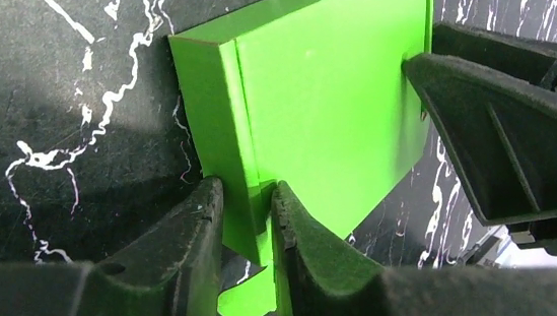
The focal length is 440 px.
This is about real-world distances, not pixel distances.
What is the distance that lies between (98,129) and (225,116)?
3.6 centimetres

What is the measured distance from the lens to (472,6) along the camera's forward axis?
308 millimetres

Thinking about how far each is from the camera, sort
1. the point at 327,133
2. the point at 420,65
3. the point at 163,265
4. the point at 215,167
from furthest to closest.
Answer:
the point at 420,65
the point at 327,133
the point at 215,167
the point at 163,265

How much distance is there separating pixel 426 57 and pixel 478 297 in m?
0.17

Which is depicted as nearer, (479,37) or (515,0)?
(479,37)

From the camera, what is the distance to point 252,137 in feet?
0.43

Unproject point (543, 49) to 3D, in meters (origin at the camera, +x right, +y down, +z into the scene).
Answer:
(0.117, -0.048, 0.198)

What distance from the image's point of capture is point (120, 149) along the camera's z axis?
0.13m

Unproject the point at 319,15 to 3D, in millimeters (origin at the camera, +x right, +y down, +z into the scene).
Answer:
(13, -46, 140)

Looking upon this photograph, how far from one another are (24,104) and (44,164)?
0.02 meters

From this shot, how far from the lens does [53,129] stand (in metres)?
0.11

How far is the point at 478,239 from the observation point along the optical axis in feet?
1.69

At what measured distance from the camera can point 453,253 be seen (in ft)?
1.45

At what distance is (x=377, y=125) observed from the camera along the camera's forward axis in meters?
0.19

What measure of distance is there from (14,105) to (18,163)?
0.048ft

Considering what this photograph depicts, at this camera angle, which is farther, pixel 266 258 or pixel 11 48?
pixel 266 258

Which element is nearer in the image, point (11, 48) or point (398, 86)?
point (11, 48)

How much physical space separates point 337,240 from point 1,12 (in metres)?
0.09

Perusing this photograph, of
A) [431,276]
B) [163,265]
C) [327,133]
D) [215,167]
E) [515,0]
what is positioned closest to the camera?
[431,276]

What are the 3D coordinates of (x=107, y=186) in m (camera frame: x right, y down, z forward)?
(-0.050, 0.008, 0.126)

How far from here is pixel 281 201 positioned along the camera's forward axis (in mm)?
118

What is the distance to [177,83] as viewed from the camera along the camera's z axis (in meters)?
0.14

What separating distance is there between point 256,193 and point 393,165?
0.10 m
